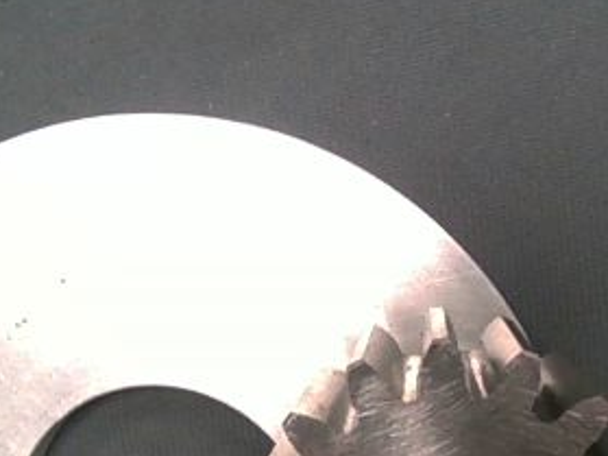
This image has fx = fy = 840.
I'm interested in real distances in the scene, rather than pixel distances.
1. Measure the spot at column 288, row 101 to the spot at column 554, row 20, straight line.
Close to 4.4 cm.
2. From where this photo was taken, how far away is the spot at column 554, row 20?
13.5 cm.
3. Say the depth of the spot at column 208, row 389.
13.5 cm, roughly.
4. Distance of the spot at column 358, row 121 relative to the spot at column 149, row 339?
Around 4.9 cm.
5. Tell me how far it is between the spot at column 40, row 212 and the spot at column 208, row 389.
The distance is about 3.8 cm.
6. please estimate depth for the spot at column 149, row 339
That's 13.6 cm.
